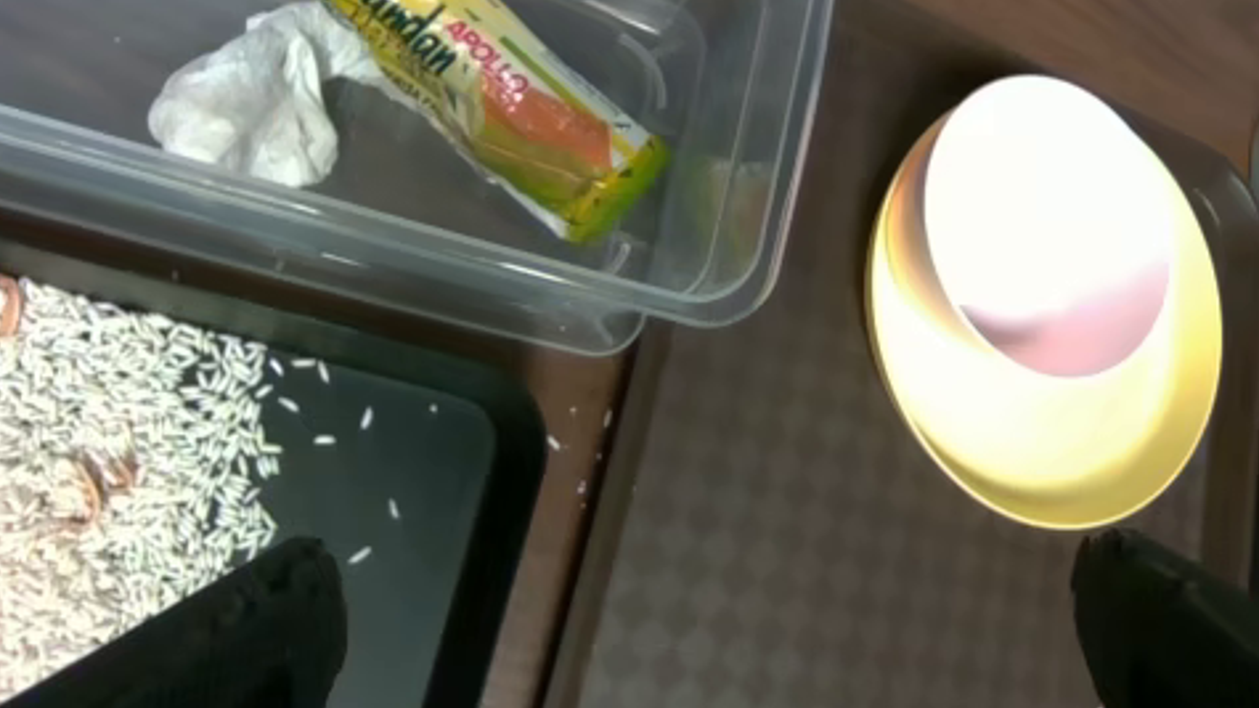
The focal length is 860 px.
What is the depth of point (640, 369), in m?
0.31
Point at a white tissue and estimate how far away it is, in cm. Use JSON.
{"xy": [239, 118], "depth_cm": 24.6}
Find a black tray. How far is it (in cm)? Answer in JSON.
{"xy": [446, 457], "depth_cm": 28.7}
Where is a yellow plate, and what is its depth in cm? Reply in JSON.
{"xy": [1064, 446], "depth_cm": 37.3}
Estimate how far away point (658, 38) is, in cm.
33.3
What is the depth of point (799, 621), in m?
0.32
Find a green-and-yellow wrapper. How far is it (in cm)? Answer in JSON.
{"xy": [534, 125], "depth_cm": 29.7}
